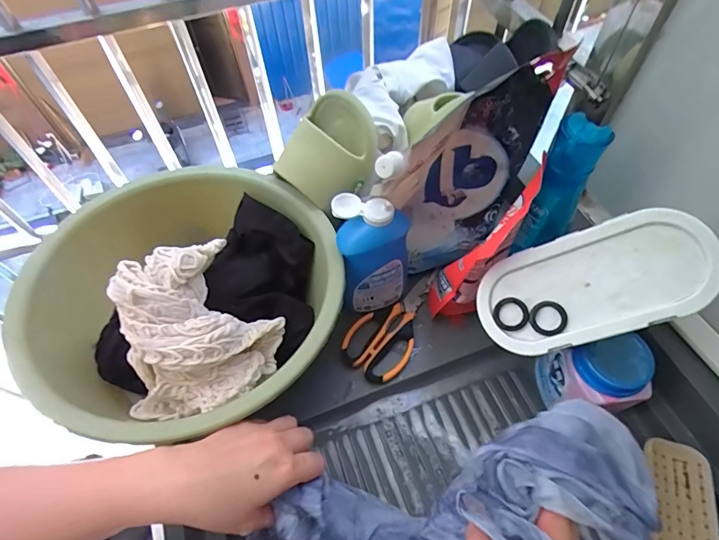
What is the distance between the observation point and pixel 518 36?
55.6 centimetres

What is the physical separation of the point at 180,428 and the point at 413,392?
0.927ft

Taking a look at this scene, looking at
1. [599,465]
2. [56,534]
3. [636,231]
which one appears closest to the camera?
[599,465]

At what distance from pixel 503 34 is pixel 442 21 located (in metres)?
0.217

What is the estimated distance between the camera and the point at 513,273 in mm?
437

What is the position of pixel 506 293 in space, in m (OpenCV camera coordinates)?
(0.155, 0.025, 0.439)

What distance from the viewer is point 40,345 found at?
47.6cm

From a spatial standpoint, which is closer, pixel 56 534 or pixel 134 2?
pixel 56 534

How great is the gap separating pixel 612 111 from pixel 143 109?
4.526 feet

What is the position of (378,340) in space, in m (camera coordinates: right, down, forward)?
(0.025, 0.092, 0.547)

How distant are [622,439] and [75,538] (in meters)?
0.376

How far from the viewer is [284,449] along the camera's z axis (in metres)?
0.366

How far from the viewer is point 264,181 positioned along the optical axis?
549 millimetres

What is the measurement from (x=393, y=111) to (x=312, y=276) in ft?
0.772

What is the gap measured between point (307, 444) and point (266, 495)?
0.064 m

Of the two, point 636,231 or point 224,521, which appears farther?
point 636,231

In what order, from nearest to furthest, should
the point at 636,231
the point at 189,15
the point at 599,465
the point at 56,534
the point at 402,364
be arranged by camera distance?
the point at 599,465
the point at 56,534
the point at 636,231
the point at 402,364
the point at 189,15

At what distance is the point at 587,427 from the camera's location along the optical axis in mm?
243

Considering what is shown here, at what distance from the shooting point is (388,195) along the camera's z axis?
45.3 centimetres

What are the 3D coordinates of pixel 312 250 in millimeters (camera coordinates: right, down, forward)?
(-59, -25, 527)

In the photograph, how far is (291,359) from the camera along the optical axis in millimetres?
411

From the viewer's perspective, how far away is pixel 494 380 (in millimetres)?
549

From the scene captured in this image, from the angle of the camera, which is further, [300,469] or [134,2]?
[134,2]
